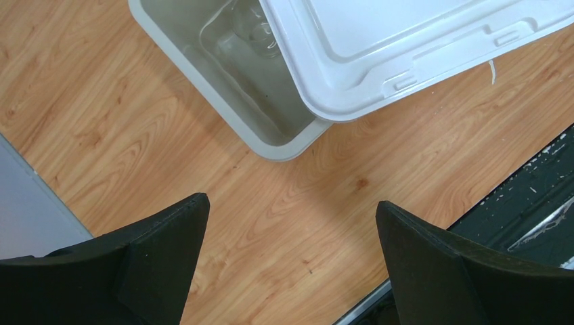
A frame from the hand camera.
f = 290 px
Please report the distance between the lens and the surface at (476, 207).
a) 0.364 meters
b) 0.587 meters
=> a)
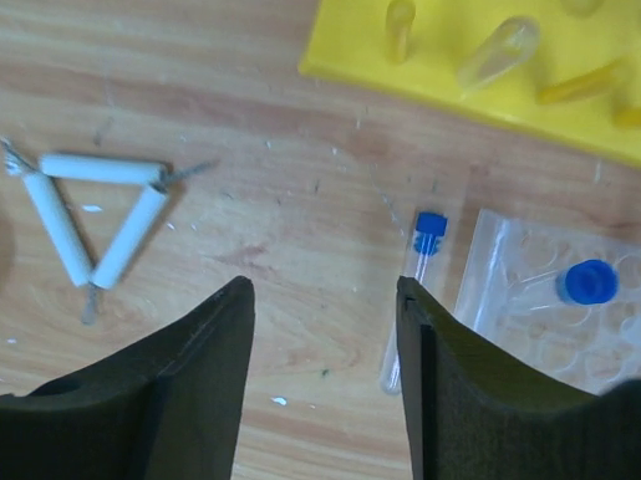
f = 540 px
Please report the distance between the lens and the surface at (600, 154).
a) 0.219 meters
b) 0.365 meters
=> a)
